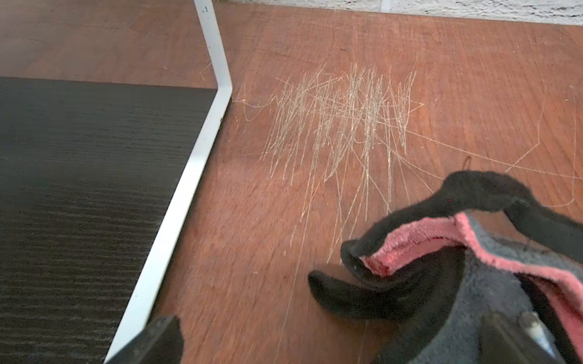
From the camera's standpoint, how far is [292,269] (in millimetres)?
184

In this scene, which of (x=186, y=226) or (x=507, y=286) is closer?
(x=507, y=286)

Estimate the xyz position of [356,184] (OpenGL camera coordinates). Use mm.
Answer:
(45, -1, -212)

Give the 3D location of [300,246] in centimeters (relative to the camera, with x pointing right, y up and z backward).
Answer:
(0.7, -3.5, -19.1)

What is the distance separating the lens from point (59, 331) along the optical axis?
17.6 cm

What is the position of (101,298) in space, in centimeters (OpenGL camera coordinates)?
(-9.6, -5.5, -18.2)

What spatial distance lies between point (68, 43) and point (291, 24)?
22.4 centimetres

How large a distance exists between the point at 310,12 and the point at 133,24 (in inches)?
7.65

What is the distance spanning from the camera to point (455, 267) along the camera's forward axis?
0.11m

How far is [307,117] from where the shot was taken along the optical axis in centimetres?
25.2

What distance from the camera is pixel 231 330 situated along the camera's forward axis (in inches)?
6.71

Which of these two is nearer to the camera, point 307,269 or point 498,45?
point 307,269

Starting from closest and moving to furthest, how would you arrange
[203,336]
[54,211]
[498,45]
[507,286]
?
[507,286], [203,336], [54,211], [498,45]

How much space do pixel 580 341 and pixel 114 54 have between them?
39.0 centimetres

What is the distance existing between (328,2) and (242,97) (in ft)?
0.67

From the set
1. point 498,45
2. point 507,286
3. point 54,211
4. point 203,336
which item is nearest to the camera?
point 507,286

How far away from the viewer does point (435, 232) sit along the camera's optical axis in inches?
4.41

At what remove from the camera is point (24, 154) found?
0.24 metres

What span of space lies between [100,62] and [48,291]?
212 millimetres

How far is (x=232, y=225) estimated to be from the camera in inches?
8.01

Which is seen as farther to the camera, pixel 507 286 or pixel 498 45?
pixel 498 45

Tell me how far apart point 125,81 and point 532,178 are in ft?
1.12

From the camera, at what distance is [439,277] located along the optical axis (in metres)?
0.12
